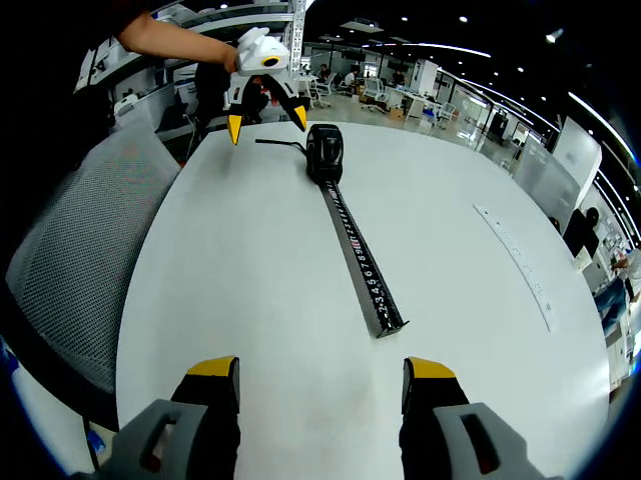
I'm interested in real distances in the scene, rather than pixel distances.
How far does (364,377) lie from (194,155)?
508mm

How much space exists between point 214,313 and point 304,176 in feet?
0.757

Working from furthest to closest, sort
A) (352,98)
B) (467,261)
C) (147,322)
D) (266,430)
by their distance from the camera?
1. (352,98)
2. (467,261)
3. (147,322)
4. (266,430)

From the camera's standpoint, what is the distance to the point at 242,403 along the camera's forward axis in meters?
0.122

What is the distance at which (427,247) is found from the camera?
229mm

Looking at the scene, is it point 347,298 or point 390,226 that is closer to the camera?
point 347,298

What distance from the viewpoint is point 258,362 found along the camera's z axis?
0.474 feet

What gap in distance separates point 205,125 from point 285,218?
1.081m

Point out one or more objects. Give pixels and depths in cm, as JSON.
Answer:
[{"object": "hook", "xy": [390, 324], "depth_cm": 16.3}]

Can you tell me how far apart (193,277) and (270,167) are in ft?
0.726

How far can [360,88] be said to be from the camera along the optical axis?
375.8 centimetres

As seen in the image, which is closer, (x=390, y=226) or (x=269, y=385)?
(x=269, y=385)

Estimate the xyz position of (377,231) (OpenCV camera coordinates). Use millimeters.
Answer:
(63, -27, 238)

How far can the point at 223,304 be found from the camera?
17.1cm

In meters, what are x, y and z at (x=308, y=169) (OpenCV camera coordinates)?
(-0.021, -0.137, 0.318)

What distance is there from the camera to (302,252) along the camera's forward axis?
21.2cm

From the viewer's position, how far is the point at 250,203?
25.4cm

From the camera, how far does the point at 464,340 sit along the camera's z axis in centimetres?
16.1
